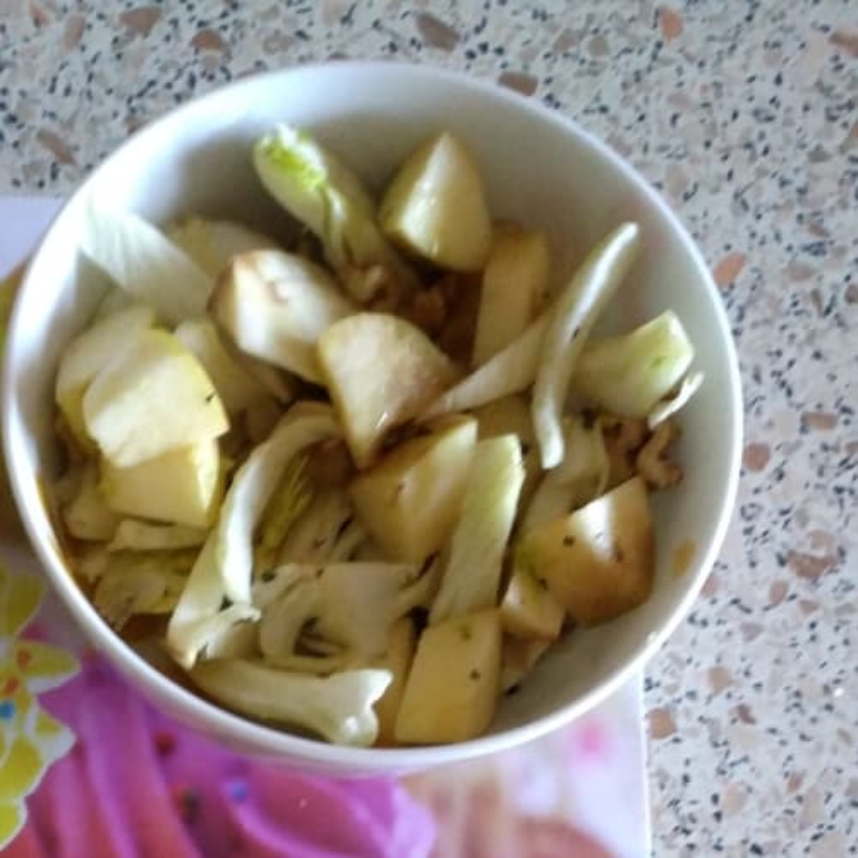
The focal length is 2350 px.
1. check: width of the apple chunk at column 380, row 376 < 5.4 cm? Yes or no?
Yes
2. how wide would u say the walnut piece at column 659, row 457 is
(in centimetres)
About 1 cm
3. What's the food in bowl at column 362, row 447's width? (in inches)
About 5 in
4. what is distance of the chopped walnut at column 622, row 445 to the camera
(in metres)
About 0.48 m
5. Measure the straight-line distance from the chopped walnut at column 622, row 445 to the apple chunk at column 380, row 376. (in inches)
About 2 in
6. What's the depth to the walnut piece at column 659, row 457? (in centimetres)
About 48 cm
